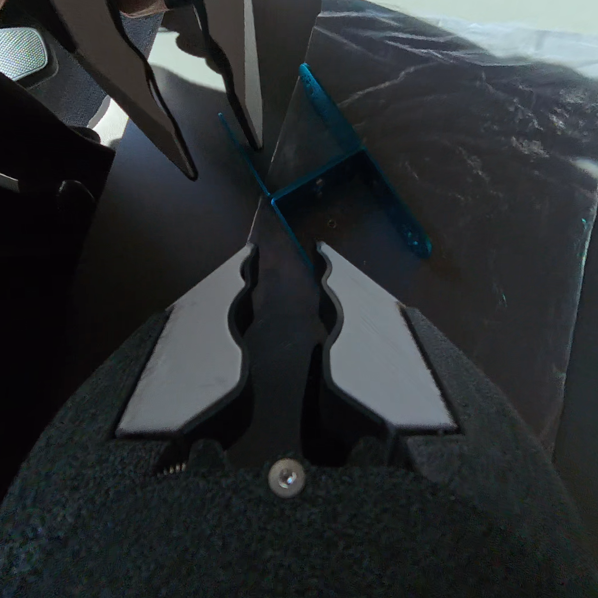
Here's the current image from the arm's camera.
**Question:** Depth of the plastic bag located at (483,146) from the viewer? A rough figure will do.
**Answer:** 17 centimetres

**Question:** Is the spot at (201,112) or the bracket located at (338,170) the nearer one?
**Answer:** The bracket located at (338,170)

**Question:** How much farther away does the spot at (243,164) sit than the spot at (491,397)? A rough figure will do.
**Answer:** 11 centimetres

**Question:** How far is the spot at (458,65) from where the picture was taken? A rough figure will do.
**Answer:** 18 centimetres

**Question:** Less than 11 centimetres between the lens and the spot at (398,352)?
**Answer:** Yes

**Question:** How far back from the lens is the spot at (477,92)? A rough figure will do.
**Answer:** 18 centimetres

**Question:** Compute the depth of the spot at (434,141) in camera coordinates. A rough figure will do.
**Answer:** 18 centimetres

